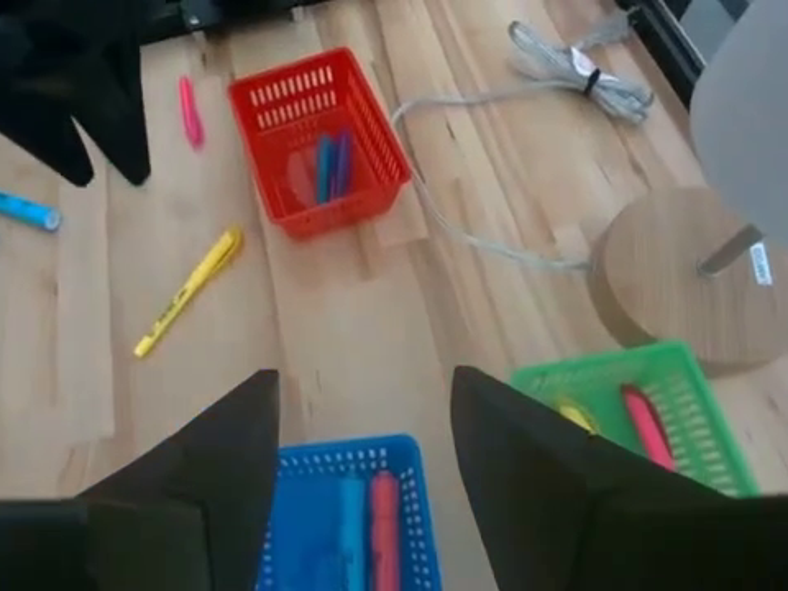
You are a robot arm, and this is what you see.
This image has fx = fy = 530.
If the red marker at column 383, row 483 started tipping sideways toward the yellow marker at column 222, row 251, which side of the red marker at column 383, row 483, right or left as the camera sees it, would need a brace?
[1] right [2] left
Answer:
2
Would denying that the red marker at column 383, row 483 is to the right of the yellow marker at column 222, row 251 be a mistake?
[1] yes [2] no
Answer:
1
